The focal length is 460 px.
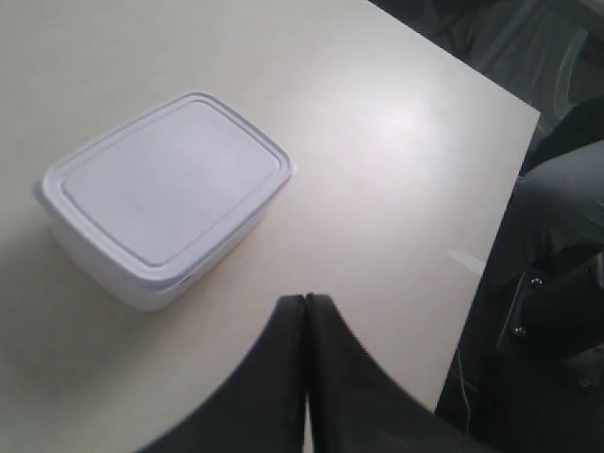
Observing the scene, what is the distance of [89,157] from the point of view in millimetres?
362

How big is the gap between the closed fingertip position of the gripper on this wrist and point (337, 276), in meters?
0.332

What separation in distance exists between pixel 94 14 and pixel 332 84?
0.303m

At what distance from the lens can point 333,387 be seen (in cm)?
7.6

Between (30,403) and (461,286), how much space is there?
39.5cm

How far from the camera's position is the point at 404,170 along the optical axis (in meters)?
0.572

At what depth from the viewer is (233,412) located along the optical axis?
6.7 cm

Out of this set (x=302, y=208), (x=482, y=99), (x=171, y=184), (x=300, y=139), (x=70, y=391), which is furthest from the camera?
(x=482, y=99)

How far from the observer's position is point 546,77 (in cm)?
192.8

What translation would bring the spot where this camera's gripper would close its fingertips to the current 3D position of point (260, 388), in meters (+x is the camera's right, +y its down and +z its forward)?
(-0.008, -0.002, -0.045)

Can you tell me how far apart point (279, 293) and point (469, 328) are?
213mm

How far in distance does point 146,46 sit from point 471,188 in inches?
17.09

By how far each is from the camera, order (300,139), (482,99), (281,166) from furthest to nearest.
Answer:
(482,99) → (300,139) → (281,166)

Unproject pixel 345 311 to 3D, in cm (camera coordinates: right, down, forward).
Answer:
(4.2, 9.8, 42.7)

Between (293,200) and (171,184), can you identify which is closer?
(171,184)

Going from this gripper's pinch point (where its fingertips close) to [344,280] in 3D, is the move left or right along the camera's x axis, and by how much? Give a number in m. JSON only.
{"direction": "right", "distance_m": 0.041}

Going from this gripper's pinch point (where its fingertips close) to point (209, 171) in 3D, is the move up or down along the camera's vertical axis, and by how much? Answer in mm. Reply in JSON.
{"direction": "up", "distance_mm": 61}

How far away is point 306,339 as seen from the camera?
0.096 metres

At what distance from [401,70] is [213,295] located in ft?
1.565

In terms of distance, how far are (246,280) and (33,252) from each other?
17.1cm

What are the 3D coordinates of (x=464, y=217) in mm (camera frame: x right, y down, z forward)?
(196, 14, 556)

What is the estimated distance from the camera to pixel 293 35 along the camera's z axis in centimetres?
66.9

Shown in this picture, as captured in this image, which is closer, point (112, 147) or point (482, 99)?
point (112, 147)

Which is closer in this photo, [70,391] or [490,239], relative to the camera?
[70,391]

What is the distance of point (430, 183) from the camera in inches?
22.58

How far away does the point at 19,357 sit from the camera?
323 mm

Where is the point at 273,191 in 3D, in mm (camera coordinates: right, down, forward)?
(-24, -13, 402)
